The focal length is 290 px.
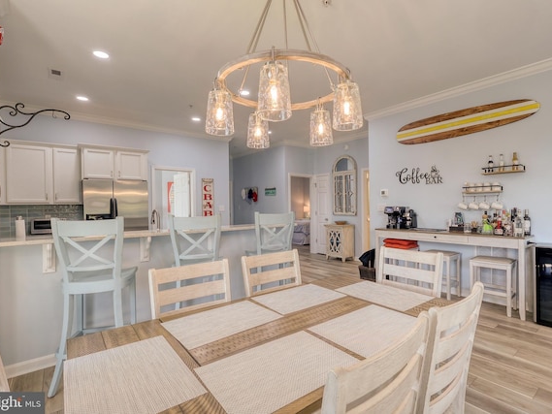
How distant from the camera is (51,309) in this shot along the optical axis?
2326mm

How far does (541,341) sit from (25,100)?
6787mm

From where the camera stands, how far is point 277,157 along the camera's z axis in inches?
281

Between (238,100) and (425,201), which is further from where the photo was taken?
(425,201)

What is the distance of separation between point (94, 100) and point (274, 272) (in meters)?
3.94

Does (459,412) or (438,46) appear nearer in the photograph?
(459,412)

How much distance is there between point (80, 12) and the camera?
2304mm

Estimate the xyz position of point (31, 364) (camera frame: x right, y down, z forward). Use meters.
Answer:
(-1.86, 1.20, 2.26)

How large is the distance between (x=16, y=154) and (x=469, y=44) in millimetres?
5702

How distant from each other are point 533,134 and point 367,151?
122 inches

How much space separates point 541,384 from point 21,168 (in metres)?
6.13

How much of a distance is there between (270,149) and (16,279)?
5889 mm

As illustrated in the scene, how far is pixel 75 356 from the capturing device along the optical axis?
1.01 m

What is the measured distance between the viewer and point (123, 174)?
4806 millimetres

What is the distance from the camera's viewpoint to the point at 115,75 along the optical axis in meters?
3.37

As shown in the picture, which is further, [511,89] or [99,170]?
[99,170]

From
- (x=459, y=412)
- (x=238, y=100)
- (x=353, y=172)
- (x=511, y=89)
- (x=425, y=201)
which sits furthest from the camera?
(x=353, y=172)

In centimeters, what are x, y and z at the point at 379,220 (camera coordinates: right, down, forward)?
(176, 23, 474)

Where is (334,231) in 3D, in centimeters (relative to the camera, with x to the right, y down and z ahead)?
(132, 55, 637)

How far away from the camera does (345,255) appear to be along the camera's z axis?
20.2 ft

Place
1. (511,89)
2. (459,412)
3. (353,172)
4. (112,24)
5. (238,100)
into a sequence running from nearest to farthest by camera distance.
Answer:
1. (459,412)
2. (238,100)
3. (112,24)
4. (511,89)
5. (353,172)

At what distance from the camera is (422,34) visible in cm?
253

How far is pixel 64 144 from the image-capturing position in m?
4.45
